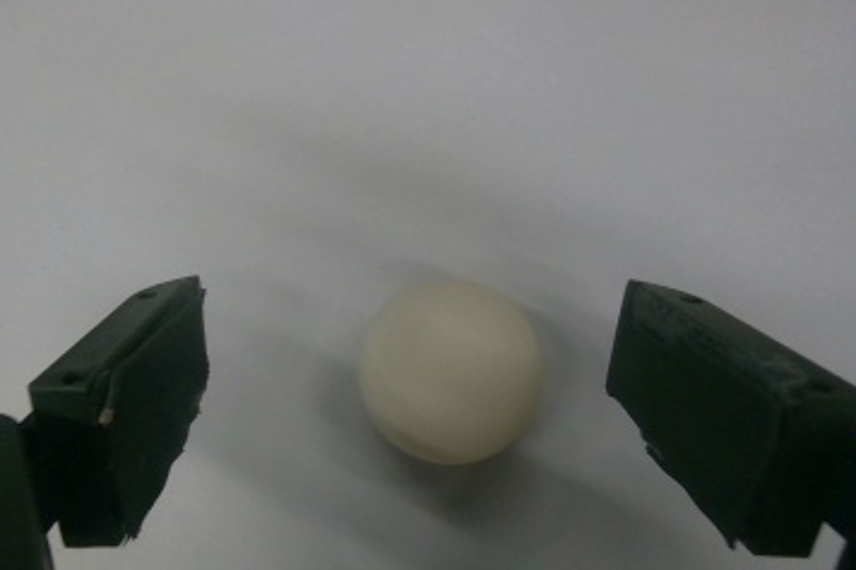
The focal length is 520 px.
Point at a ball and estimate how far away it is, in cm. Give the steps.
Position in the image: (453, 373)
Opposite edges: (434, 463), (470, 281)
Apparent size = sqrt((470 - 434)**2 + (463 - 281)**2) = 186 px
True size ~ 3.8 cm
Distance from the camera = focal length * true size / apparent size = 520 * 3.8 / 186 = 10.6 cm
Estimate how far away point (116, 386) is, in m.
0.07
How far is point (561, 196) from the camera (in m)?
0.15
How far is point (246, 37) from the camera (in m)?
0.19
